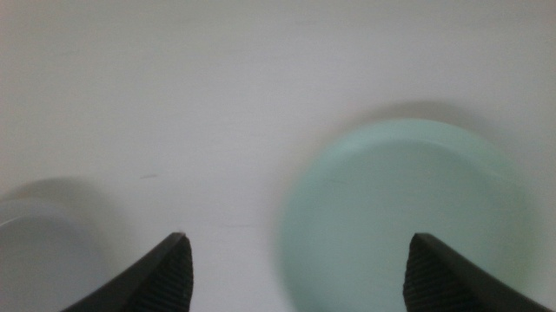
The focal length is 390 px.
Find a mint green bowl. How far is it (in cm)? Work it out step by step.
Location: (404, 212)
Edge pixels: (281, 214), (535, 214)
Size in pixels = 535 − 281 = 254 px
Physical size ≈ 18.5 cm
Distance = focal length × physical size ÷ size in pixels = 390 × 18.5 ÷ 254 = 28.4 cm
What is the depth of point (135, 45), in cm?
37.8
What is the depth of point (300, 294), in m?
0.303
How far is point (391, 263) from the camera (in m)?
0.295
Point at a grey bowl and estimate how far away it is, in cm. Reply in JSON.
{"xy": [39, 251], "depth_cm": 34.7}
